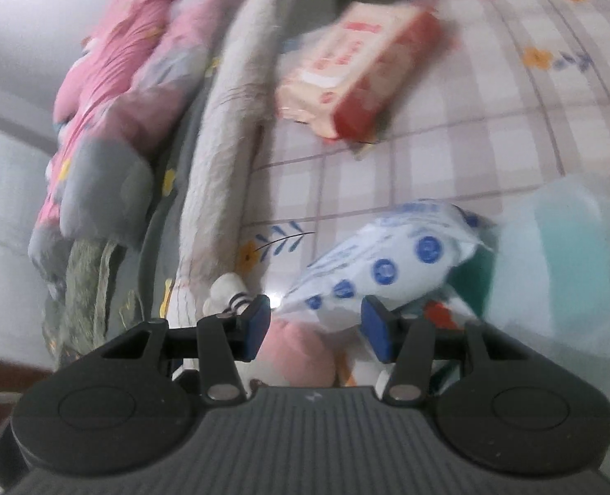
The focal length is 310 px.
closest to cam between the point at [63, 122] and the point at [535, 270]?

The point at [535, 270]

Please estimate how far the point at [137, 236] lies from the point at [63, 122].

Approximately 1.422 m

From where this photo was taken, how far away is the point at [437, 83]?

Approximately 0.248 m

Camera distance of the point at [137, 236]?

Approximately 0.469 m

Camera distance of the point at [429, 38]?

Approximately 0.247 m

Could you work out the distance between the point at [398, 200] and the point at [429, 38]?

Approximately 0.184 m

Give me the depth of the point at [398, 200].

Approximately 0.249 m

